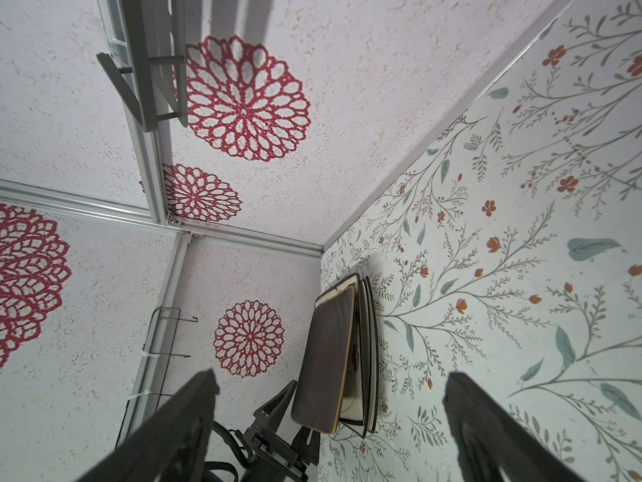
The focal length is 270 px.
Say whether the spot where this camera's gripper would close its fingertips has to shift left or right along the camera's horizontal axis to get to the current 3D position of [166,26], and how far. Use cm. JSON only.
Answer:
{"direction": "left", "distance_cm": 13.1}

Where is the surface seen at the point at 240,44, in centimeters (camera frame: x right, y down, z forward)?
(-10.2, -23.5, 34.5)

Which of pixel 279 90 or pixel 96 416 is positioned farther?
pixel 96 416

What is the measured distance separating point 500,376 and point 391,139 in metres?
0.360

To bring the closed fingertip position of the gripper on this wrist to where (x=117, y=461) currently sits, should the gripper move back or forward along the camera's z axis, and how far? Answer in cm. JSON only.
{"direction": "back", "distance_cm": 3.4}

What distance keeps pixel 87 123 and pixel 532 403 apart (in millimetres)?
681

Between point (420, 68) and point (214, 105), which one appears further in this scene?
point (214, 105)

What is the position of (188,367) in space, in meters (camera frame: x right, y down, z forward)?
(-0.291, 0.261, 0.616)

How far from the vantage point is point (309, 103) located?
412mm

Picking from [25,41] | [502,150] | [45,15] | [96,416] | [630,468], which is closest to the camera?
[630,468]

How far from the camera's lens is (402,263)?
41.9 centimetres

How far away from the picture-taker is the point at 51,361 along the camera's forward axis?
1.770 feet

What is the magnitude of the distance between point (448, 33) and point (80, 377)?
81.7 centimetres

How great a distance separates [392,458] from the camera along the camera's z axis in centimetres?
37.2

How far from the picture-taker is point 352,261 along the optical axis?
583 millimetres

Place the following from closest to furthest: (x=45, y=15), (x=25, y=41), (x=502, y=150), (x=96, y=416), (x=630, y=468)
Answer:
(x=630, y=468) < (x=502, y=150) < (x=45, y=15) < (x=25, y=41) < (x=96, y=416)

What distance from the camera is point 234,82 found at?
0.388 meters

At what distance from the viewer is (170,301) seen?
2.056 feet

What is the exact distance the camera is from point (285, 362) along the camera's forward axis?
2.278 ft

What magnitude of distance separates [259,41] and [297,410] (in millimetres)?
539

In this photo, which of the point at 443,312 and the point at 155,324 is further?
the point at 155,324

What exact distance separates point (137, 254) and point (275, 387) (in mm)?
443

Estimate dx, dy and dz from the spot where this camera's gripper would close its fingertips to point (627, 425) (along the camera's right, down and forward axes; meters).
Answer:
(0.200, 0.066, 0.076)

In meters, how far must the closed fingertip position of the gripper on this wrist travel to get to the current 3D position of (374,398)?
0.344

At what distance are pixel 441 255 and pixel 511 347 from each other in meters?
0.128

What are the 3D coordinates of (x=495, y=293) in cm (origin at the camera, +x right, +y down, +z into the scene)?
(18.0, 5.0, 27.1)

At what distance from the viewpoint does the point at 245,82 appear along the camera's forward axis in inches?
15.30
